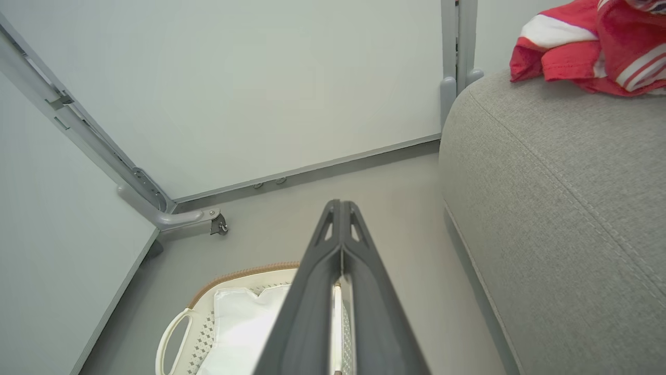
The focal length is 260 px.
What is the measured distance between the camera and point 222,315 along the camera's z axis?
0.494m

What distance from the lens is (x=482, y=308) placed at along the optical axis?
1.491ft

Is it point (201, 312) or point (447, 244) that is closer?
point (201, 312)

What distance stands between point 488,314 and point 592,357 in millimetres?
290

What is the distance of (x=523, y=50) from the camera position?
29.7 centimetres

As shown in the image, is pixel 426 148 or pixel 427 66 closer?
pixel 427 66

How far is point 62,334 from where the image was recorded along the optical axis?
501 millimetres

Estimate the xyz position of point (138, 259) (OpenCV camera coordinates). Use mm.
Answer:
(-556, 211, 714)

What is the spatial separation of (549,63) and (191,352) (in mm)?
664

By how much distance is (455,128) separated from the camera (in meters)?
0.404

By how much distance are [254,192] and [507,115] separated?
80.2 centimetres

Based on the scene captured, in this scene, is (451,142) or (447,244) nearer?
(451,142)

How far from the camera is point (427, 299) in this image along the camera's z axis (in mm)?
494

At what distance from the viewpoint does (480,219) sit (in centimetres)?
33.7

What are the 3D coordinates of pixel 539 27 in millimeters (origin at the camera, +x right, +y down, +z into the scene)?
(236, -181, 281)

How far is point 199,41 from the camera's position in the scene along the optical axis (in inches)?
23.06

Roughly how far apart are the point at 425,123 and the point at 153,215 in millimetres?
855

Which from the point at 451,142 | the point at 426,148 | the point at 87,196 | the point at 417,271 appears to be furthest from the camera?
the point at 426,148

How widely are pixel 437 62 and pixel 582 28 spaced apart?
0.404m

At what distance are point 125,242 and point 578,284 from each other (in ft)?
2.998

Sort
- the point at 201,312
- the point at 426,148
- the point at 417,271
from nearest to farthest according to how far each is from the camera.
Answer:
the point at 201,312 < the point at 417,271 < the point at 426,148

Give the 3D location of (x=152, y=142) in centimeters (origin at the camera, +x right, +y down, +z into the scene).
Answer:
(-54.1, -12.8, 75.2)

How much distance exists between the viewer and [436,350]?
42.9 centimetres
